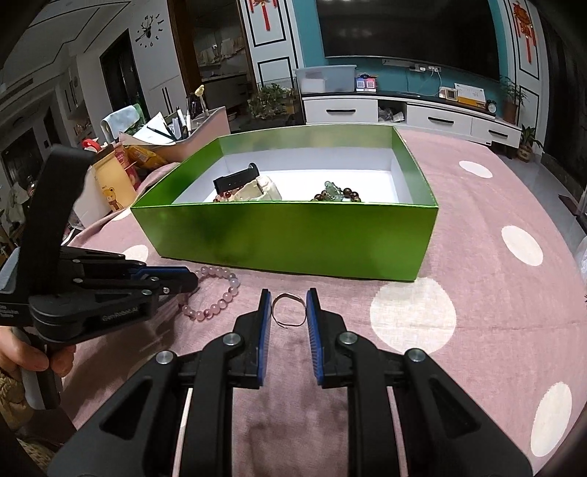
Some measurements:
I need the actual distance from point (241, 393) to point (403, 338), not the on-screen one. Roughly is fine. 12 cm
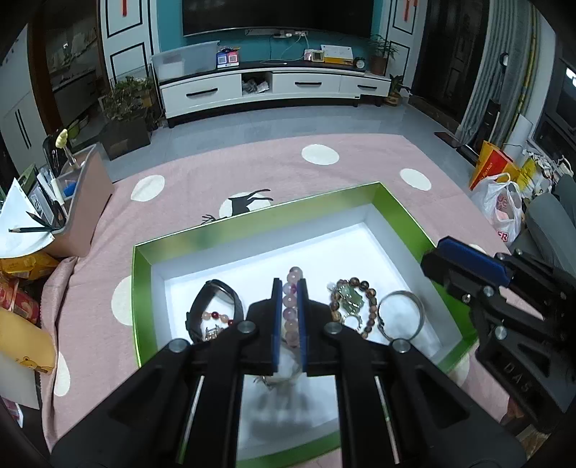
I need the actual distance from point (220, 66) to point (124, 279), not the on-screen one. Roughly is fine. 166 cm
